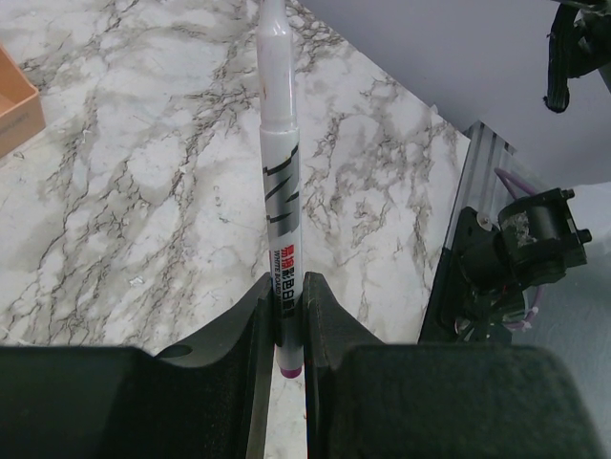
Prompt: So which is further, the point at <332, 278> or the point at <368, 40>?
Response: the point at <368, 40>

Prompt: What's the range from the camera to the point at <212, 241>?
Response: roughly 35.5cm

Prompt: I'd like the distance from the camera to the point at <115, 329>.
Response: roughly 28.9cm

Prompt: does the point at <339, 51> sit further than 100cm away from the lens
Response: nope

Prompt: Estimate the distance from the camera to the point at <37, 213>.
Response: roughly 29.8cm

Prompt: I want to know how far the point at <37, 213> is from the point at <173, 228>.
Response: roughly 10.5cm

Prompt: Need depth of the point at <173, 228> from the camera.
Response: roughly 34.3cm

